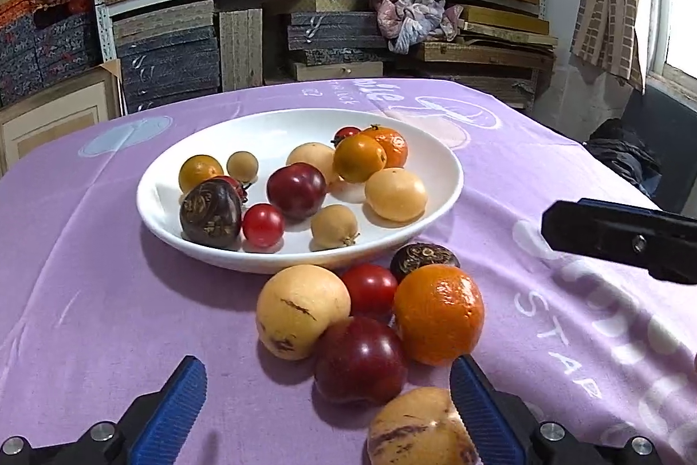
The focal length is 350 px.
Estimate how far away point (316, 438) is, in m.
0.143
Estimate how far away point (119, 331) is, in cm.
18.6
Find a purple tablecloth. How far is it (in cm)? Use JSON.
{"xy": [40, 309], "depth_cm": 19.7}
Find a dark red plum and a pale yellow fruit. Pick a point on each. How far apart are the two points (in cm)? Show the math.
Dark red plum: pixel (361, 360), depth ≈ 13.5 cm
Pale yellow fruit: pixel (299, 311), depth ≈ 14.7 cm
Offset across the image ≈ 3.1 cm
Depth offset = 14.7 − 13.5 = 1.2 cm
Straight-line distance = √(offset across the image² + depth offset²) = √(3.1² + 1.2²) = 3.3 cm
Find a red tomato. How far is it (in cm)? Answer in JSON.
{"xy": [369, 284], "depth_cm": 17.9}
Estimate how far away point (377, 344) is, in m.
0.140
